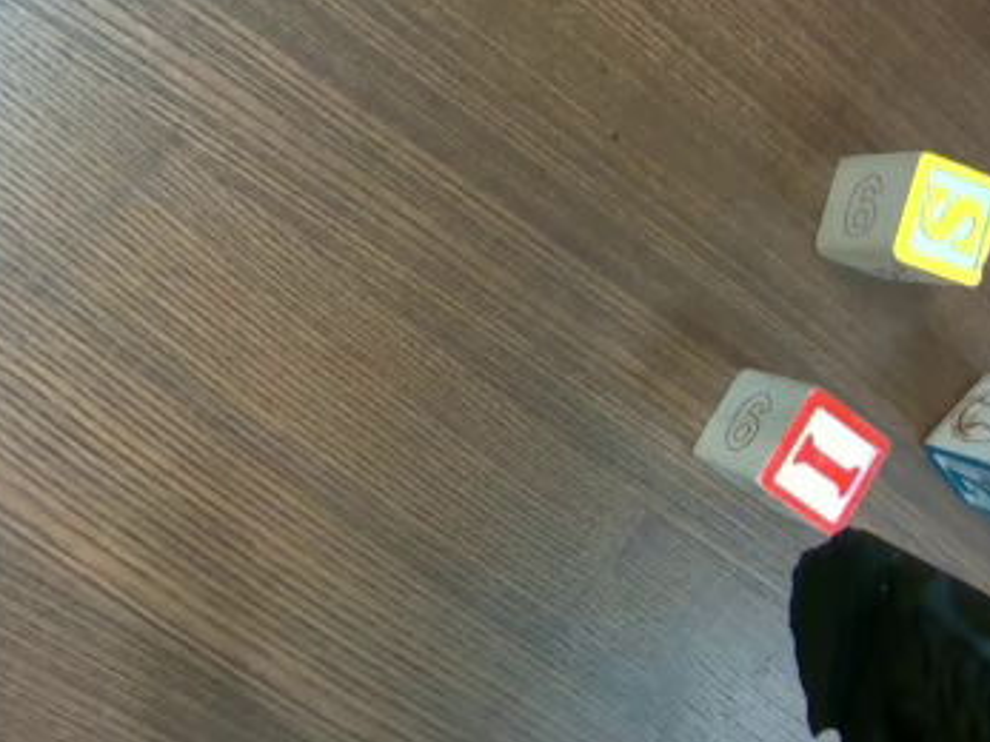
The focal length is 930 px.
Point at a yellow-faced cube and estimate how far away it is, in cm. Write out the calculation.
Location: (914, 212)
Endpoints: (891, 277), (932, 155)
Span in pixels = sqrt((932 - 891)^2 + (277 - 155)^2) = 129 px
Physical span ≈ 3.3 cm
Depth = focal length * physical span / span in pixels = 930 * 3.3 / 129 = 23.8 cm
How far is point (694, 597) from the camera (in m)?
0.264
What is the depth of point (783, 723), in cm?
27.2
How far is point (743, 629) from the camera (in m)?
0.268
